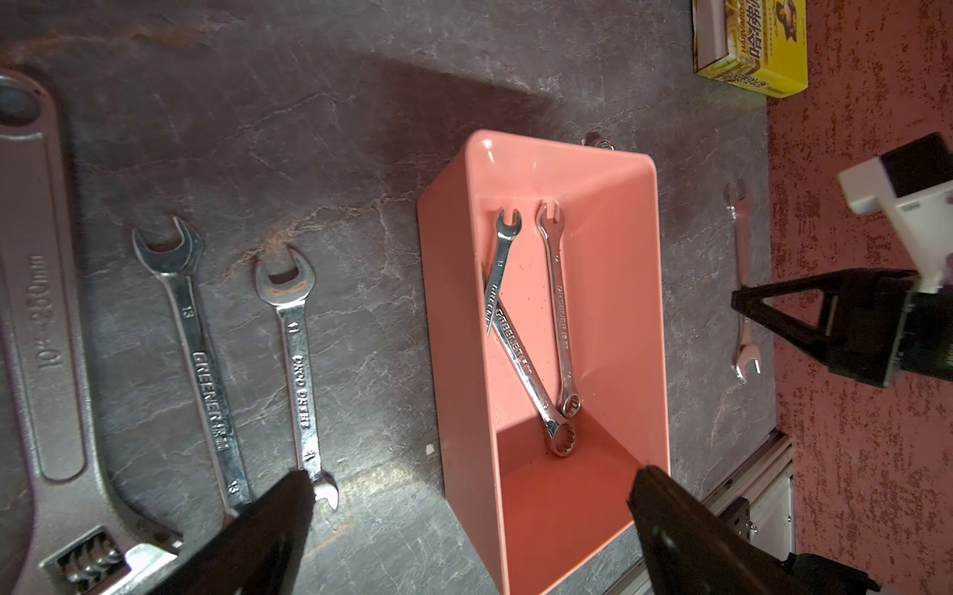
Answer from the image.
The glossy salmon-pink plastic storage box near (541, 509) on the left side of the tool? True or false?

false

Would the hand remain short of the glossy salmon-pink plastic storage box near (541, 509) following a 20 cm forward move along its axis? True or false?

false

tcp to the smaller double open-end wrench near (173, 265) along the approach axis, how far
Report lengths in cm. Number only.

8.8

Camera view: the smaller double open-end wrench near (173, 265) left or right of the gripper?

left

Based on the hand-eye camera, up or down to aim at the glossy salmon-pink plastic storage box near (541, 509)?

down

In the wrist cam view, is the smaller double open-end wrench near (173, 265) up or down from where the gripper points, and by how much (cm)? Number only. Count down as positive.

-2.7

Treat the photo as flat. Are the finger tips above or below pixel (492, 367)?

below

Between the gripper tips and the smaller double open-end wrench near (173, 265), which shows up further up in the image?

the smaller double open-end wrench near (173, 265)

